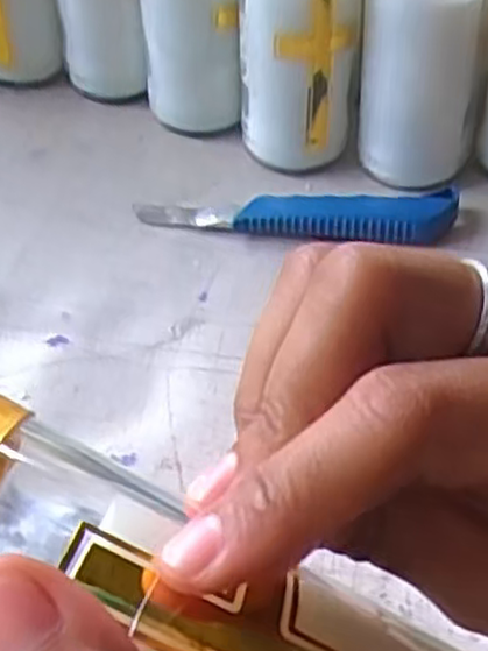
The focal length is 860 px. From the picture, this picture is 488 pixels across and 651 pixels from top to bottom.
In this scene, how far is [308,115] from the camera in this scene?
52.1 centimetres

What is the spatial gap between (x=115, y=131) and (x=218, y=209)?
11.2cm

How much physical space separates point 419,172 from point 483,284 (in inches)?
15.15

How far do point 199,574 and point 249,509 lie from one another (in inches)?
0.52

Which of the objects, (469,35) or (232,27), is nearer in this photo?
(469,35)

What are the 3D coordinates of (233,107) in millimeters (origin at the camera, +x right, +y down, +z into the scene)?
(-6, -133, 556)

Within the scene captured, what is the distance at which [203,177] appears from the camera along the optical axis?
0.535 meters

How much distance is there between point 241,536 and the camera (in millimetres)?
132

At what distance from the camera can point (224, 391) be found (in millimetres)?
403

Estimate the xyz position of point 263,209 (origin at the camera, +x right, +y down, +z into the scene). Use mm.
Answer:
(11, -63, 491)

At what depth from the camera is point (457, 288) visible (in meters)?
0.147

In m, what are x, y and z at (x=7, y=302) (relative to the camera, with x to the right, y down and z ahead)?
(-0.122, -0.011, 0.453)

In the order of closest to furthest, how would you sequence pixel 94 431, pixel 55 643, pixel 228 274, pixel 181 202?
pixel 55 643, pixel 94 431, pixel 228 274, pixel 181 202

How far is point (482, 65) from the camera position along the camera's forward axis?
48.5cm

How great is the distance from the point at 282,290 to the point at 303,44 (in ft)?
1.163

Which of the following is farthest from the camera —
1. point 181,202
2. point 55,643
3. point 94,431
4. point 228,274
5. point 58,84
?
point 58,84

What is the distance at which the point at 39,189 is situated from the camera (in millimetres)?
520

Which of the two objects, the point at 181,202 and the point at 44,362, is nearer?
the point at 44,362

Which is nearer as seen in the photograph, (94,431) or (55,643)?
(55,643)

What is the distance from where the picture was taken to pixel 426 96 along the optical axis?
19.30 inches

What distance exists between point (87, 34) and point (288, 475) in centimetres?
49.2

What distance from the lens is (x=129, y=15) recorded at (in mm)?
550

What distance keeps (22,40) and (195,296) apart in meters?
0.240
